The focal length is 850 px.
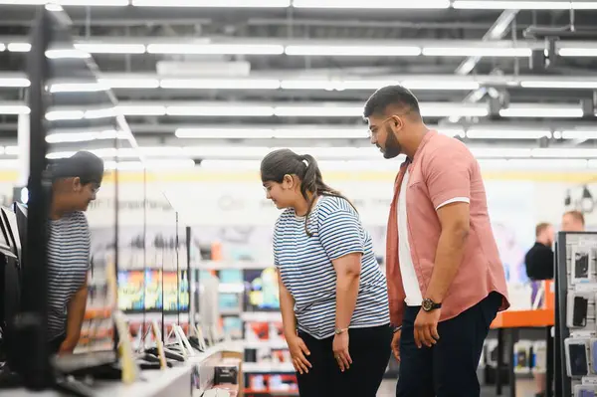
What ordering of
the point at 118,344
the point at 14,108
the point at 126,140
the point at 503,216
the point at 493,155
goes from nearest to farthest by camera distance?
the point at 118,344 < the point at 126,140 < the point at 14,108 < the point at 503,216 < the point at 493,155

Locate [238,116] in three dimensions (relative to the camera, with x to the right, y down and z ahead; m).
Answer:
(-1.30, -1.76, 18.44)

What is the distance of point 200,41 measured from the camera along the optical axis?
8.97m

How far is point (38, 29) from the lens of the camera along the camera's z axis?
1655 millimetres

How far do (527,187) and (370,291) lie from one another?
39.1ft

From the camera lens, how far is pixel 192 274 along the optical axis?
5.61 m

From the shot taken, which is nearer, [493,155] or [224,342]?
[224,342]

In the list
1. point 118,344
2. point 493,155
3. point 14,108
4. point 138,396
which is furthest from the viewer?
point 493,155

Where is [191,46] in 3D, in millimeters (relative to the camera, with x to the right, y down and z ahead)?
(-1108, -1576, 8852)

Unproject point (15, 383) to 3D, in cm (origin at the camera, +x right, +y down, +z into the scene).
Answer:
(-54, 35, 164)

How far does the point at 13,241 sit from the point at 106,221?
2.50 feet

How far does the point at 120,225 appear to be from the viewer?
2.53 metres

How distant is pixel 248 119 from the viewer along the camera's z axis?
18406 millimetres

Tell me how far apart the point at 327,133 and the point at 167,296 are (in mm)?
10442

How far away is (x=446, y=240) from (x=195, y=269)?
3.56 m

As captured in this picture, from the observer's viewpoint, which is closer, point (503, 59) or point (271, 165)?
point (271, 165)

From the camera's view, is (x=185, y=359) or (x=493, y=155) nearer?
(x=185, y=359)

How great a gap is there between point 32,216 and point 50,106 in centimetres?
22

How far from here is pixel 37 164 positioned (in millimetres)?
1560

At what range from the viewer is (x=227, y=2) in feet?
22.7

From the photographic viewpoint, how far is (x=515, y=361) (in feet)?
32.3

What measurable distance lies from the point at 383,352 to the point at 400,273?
13.6 inches

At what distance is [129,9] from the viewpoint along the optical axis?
9.27 m
